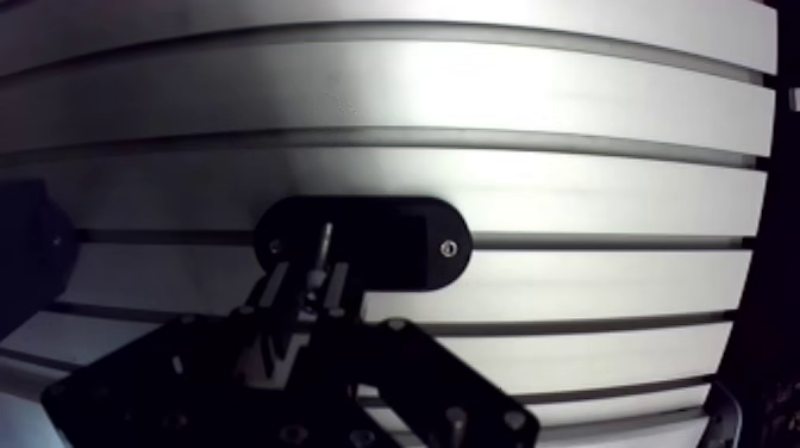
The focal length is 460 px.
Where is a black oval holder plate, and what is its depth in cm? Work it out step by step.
Pixel: (393, 229)
Opposite edges: (254, 243), (472, 243)
Size in pixels = 472 − 254 = 218 px
True size ≈ 10.3 cm
Distance from the camera = focal length × true size / size in pixels = 460 × 10.3 / 218 = 21.7 cm
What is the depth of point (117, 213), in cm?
21.9
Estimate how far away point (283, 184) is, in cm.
21.4
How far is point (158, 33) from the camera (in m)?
0.189
